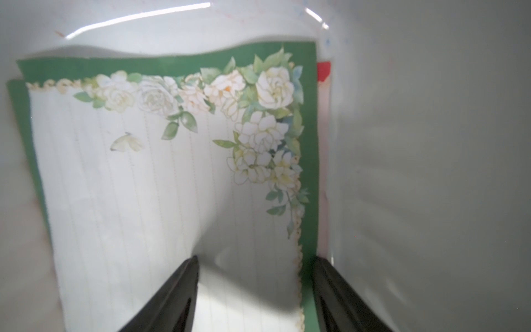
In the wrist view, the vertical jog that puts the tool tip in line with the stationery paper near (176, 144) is 58 millimeters up.
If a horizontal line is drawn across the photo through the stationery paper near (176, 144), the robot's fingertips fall below it.
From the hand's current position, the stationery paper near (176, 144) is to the left.
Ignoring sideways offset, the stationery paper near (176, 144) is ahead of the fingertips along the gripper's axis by 14 millimeters.
